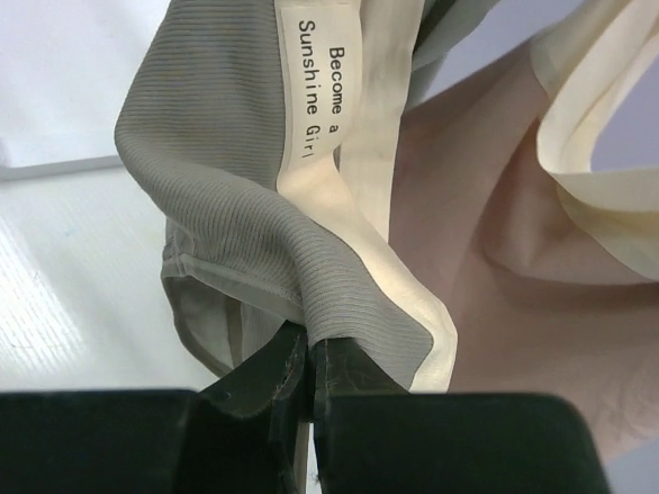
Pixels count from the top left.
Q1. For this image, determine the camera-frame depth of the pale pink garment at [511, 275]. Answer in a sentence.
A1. I'd estimate 25.0 cm.

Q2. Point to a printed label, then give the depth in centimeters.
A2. [322, 66], 15.6 cm

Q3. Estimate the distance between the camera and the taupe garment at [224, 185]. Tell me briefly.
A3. Estimated at 14.0 cm.

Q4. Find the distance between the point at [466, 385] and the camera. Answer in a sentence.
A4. I'd say 26.5 cm.

